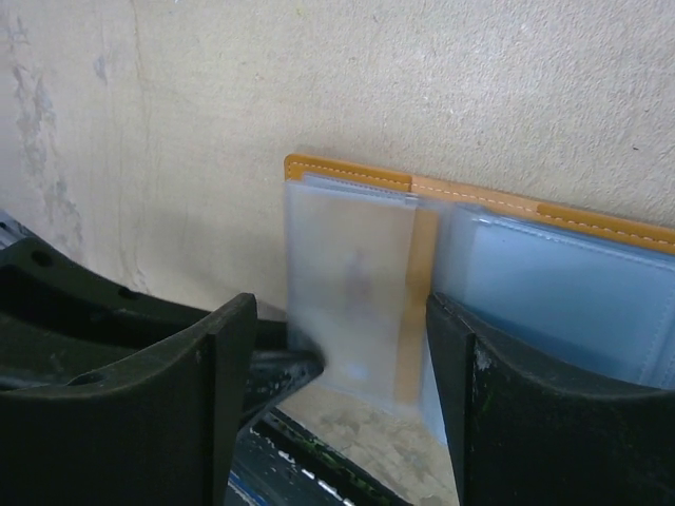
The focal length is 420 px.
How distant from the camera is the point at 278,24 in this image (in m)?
0.163

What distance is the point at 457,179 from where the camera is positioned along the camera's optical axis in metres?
0.137

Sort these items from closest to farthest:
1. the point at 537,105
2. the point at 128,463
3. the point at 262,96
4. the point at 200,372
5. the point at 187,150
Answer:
the point at 128,463, the point at 200,372, the point at 537,105, the point at 262,96, the point at 187,150

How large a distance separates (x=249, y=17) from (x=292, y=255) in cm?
10.1

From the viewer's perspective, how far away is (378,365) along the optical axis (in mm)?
173

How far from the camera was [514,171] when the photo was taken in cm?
12.5

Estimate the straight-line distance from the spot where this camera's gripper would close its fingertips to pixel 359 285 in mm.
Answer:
17

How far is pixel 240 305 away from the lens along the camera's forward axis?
0.424ft

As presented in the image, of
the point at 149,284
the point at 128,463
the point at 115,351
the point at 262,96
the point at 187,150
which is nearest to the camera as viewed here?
the point at 128,463

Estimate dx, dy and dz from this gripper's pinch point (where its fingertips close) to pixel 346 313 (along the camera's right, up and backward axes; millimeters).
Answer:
(2, -7, -22)

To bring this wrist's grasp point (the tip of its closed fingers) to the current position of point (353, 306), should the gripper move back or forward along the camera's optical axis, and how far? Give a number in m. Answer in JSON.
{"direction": "forward", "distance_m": 0.019}

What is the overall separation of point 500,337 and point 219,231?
17.2cm

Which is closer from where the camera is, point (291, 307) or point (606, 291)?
point (606, 291)

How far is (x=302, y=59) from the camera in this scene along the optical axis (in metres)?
0.161

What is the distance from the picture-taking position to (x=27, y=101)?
352mm

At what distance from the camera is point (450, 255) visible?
140mm

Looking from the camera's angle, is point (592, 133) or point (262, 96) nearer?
point (592, 133)

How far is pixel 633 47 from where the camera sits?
0.325 ft

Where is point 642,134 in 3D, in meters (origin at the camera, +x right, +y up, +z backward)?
(0.075, 0.031, -0.103)

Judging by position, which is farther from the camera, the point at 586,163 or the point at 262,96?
the point at 262,96

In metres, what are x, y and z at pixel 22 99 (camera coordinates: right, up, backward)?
(-0.281, 0.139, -0.357)

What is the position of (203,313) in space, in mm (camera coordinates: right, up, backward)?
(-61, -24, -179)

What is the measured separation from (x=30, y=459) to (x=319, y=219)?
0.413ft

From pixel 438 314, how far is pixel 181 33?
0.182 metres

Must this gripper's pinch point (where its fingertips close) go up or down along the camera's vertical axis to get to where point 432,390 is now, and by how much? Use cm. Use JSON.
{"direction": "down", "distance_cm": 3.6}

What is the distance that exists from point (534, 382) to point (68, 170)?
39.0cm

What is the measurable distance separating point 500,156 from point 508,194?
0.012m
